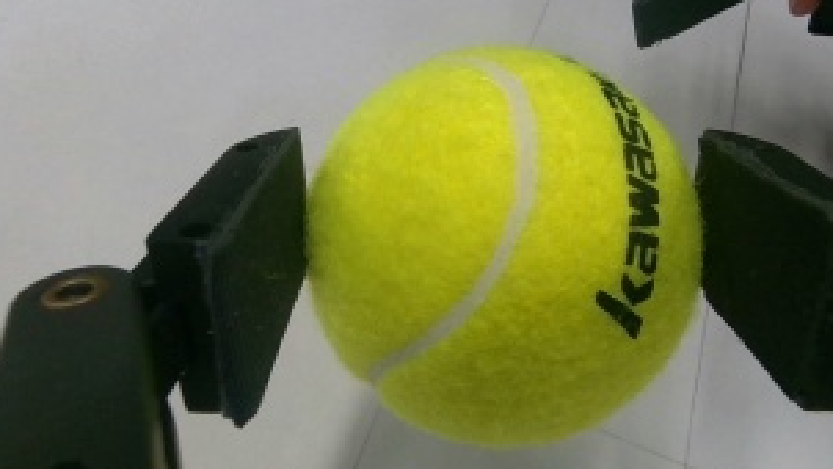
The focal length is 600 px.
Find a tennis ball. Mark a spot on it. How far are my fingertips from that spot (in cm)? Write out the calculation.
Where the fingertips would meet: at (487, 197), depth: about 10.8 cm
Tennis ball: at (503, 230), depth: about 6.6 cm
Ahead = object depth - fingertip depth = 6.6 - 10.8 = -4.2 cm
Right of the fingertips: about 0.0 cm
Down from the fingertips: about 0.5 cm
Straight-line distance = sqrt(ahead^2 + right^2 + down^2) = sqrt((-4.2)^2 + 0.0^2 + 0.5^2) = 4.2 cm
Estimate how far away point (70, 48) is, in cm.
20.6
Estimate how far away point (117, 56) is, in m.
0.209
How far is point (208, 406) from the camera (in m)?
0.077
